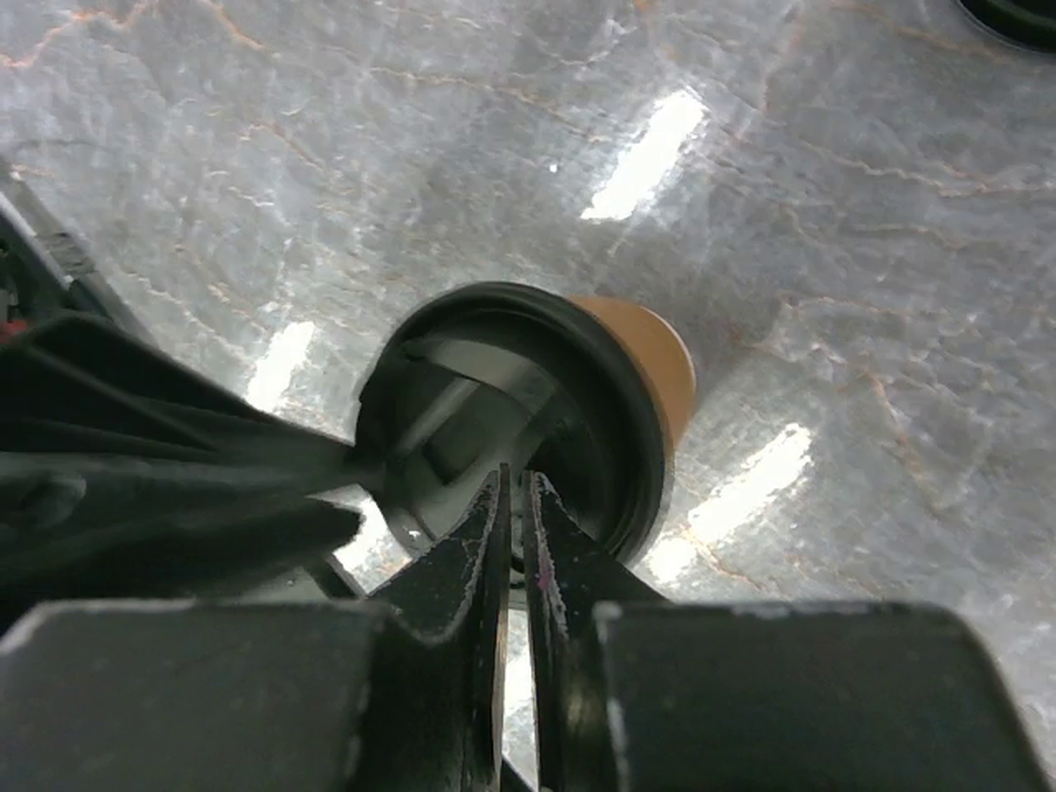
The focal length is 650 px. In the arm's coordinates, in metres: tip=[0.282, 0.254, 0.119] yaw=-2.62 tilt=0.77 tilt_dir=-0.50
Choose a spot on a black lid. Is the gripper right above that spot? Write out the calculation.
Black lid: at (500, 375)
Spot straight below the gripper: (516, 487)
Gap right in the picture ≈ -0.005 m
Gap up in the picture ≈ 0.026 m
Picture right, in the arm's axes = (cos(yaw), sin(yaw)) = (cos(-2.62), sin(-2.62)) = (-0.867, -0.498)
Picture up, in the arm's axes = (-sin(yaw), cos(yaw)) = (0.498, -0.867)
Move = gap right * picture right + gap up * picture up = -0.005 * (-0.867, -0.498) + 0.026 * (0.498, -0.867) = (0.017, -0.020) m
New position = tip + move = (0.282, 0.254) + (0.017, -0.020) = (0.299, 0.234) m
Length of the move = sqrt(0.017^2 + (-0.020)^2) = 0.026 m
Lined up (within 0.02 m)? 0.026 >= 0.02, so no
